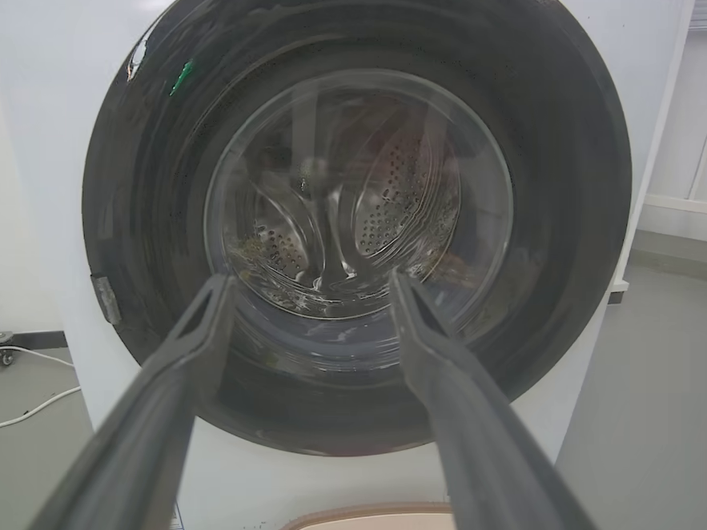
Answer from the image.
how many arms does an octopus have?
an octopus has eight arms.
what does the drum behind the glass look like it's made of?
it looks like shiny metal with small holes in it.
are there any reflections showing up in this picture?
yes, the shiny round door is catching reflections, including a small green glint near the upper left.
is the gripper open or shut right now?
it's open, with a clear gap between the two fingers.
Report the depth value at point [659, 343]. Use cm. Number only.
108.9
